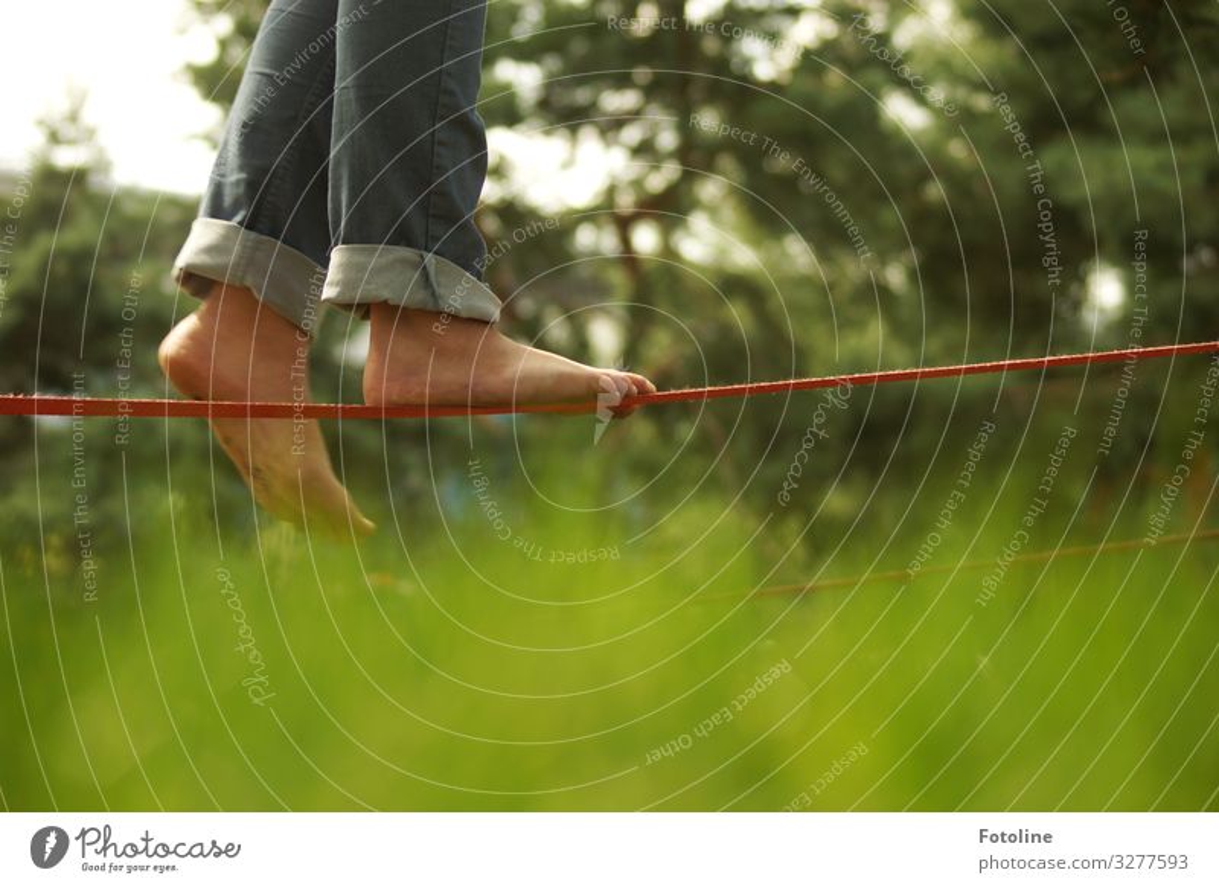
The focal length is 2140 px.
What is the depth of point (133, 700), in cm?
179.9
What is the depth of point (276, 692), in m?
1.779
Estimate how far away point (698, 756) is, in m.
1.750
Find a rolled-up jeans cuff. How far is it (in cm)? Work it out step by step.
Position in the image: (406, 282)
Opposite edges: (329, 270), (499, 301)
Size in the image = √((499 − 329)² + (301 − 270)²) = 173 px
True size ≈ 14.0 cm
Depth = focal length × true size ÷ size in the image = 2140 × 14.0 ÷ 173 = 173.2 cm
